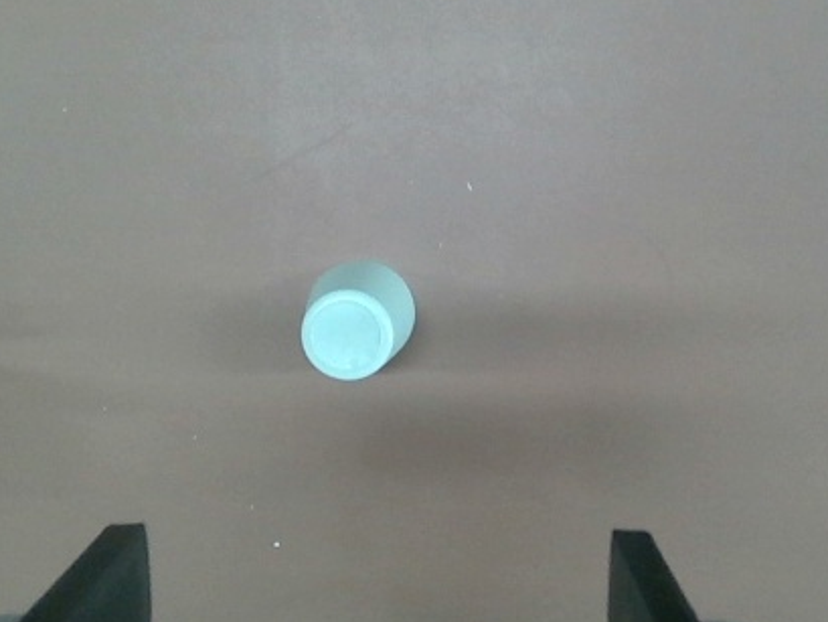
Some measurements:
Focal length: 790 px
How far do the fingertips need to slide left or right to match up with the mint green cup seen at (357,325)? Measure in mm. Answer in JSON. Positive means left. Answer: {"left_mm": 36}
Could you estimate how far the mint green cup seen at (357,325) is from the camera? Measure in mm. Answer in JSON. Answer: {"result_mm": 471}
